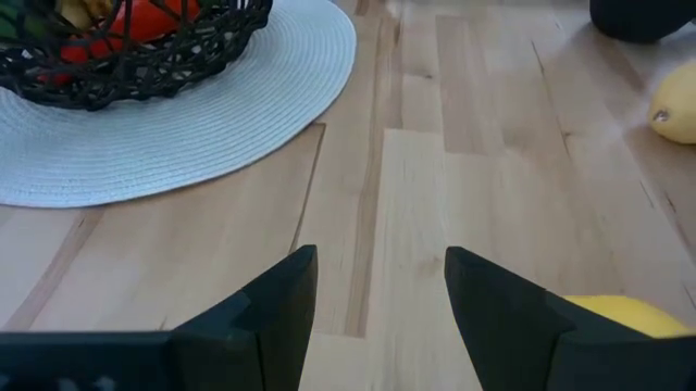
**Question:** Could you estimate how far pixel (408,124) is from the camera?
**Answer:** 0.268 m.

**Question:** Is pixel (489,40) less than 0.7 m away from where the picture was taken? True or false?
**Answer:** True.

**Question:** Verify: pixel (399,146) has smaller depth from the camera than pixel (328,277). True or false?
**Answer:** False.

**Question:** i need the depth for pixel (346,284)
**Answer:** 0.190 m.

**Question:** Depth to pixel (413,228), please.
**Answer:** 0.211 m.

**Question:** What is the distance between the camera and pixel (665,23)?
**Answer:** 0.318 m.

